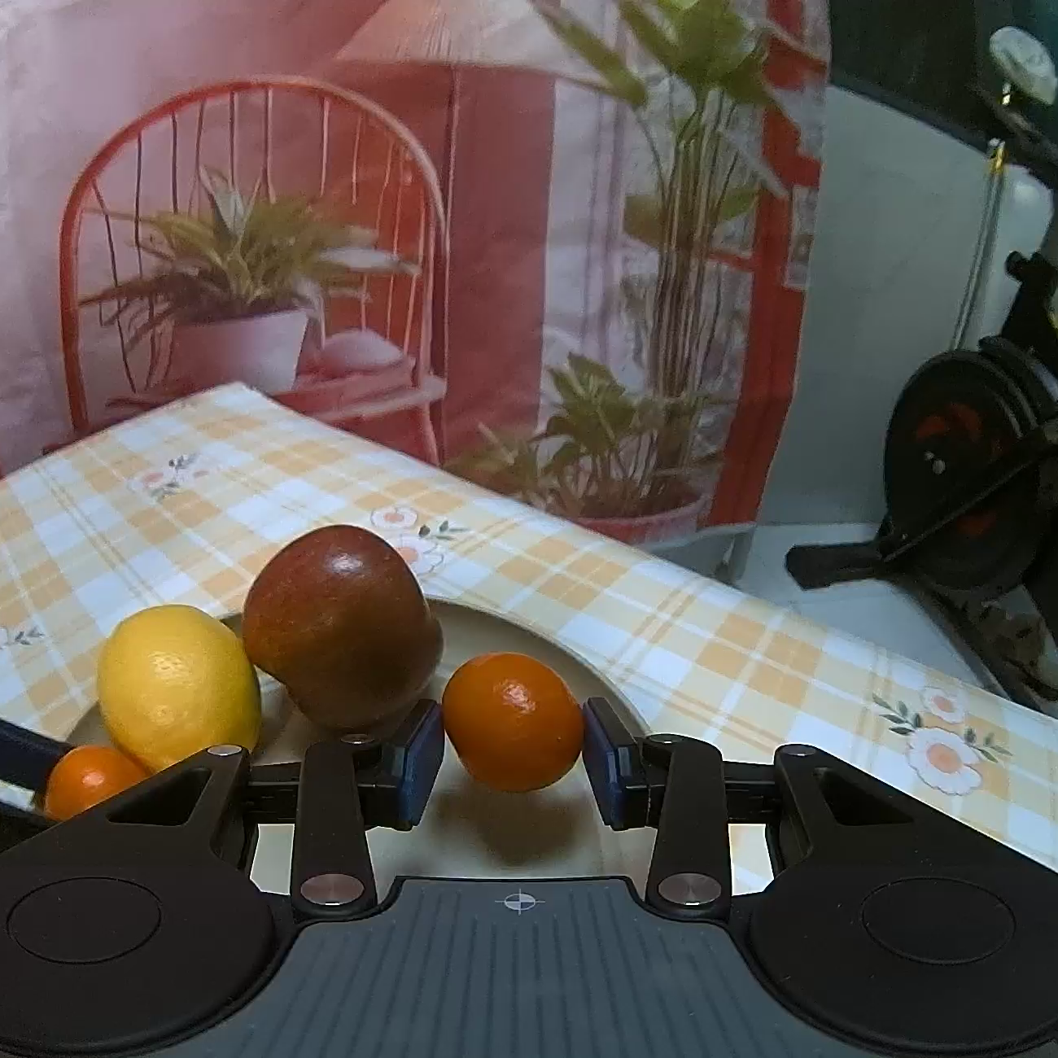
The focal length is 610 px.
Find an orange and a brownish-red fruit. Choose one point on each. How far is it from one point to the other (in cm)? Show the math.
Orange: at (515, 729), depth ≈ 12.5 cm
Brownish-red fruit: at (338, 622), depth ≈ 17.0 cm
Gap in the image plane ≈ 5.4 cm
Depth gap = 17.0 − 12.5 = 4.5 cm
Distance = √(gap in the image plane² + depth gap²) = √(5.4² + 4.5²) = 7.0 cm
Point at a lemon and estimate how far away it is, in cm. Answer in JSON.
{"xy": [176, 677], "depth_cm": 15.0}
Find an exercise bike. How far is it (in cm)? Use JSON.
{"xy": [990, 427], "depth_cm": 78.2}
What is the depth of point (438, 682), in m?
0.211
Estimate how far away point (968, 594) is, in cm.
89.6
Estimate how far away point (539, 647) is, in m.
0.208
